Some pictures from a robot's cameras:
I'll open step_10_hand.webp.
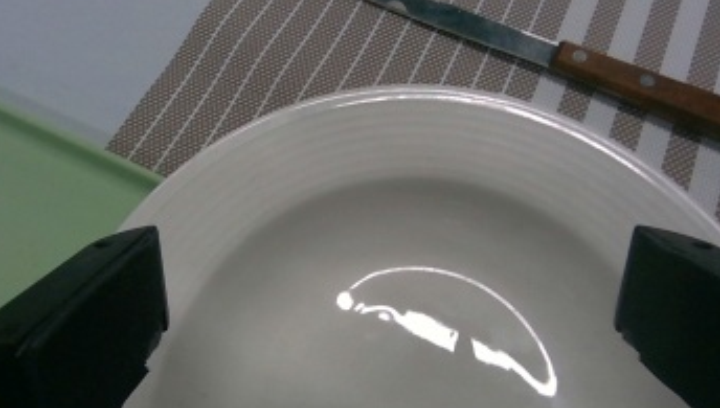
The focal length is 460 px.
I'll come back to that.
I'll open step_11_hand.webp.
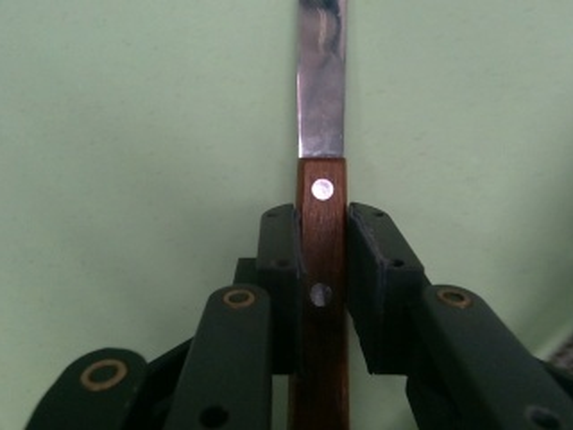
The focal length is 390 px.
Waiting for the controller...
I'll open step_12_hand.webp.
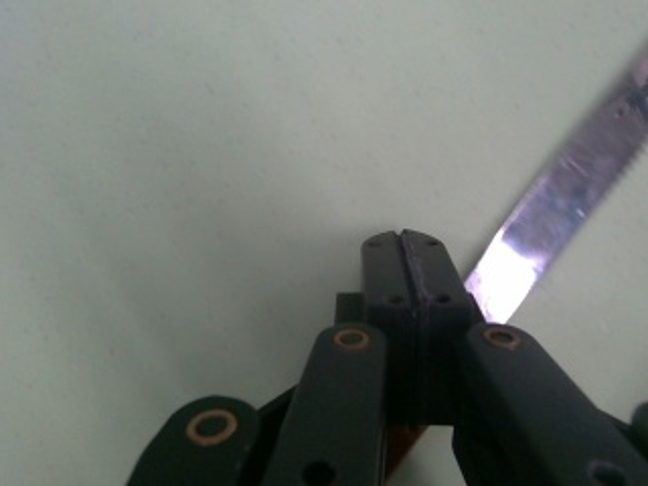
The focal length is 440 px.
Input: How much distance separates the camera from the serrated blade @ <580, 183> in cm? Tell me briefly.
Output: The serrated blade @ <580, 183> sits about 10.5 centimetres away.
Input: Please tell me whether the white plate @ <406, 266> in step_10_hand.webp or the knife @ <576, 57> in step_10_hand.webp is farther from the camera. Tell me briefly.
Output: It would be the knife.
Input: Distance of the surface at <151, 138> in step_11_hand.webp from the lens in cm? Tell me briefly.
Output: I'd say 12.6 centimetres.
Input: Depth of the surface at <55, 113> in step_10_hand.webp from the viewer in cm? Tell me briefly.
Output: 19.3 centimetres from the camera.
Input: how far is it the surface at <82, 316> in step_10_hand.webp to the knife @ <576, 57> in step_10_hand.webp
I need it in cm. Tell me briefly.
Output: ~19.7 centimetres
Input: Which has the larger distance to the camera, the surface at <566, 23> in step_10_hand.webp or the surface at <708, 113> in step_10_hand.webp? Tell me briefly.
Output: The surface at <566, 23> in step_10_hand.webp, by depth.
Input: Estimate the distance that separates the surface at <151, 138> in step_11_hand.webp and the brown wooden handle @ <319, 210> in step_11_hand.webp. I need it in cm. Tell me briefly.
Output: It's about 6.5 centimetres.
